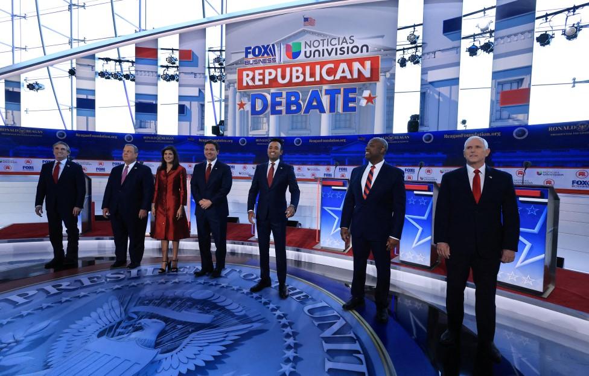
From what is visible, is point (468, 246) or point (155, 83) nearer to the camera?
point (468, 246)

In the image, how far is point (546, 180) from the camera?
483 cm

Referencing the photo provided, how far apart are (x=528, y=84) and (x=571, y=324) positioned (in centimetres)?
577

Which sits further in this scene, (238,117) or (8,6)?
(8,6)

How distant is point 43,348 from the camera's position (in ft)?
5.82

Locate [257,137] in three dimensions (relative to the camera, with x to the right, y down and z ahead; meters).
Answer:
(-0.94, -1.28, 7.39)

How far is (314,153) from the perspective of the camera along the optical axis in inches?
277

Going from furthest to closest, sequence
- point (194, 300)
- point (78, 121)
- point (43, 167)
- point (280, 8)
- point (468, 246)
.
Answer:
point (78, 121) → point (280, 8) → point (43, 167) → point (194, 300) → point (468, 246)

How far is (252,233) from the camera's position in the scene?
16.1 ft

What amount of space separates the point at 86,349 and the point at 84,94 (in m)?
11.7

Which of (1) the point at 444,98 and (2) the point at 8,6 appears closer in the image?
(1) the point at 444,98

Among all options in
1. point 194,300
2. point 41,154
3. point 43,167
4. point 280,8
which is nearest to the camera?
point 194,300

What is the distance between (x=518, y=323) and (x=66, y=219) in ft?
15.3

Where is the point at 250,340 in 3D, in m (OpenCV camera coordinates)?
(-0.29, 1.01, 1.92)

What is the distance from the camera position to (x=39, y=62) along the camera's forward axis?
9.55 meters

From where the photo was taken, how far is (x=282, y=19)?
817 centimetres

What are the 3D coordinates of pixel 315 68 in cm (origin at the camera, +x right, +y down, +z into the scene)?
(55, -316, 768)

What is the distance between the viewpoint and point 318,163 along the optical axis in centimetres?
701

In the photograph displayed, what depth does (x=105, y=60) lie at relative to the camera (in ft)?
36.1

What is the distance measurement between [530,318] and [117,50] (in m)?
13.6

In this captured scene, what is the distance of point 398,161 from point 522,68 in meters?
3.28

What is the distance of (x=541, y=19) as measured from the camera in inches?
273

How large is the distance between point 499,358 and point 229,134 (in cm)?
807
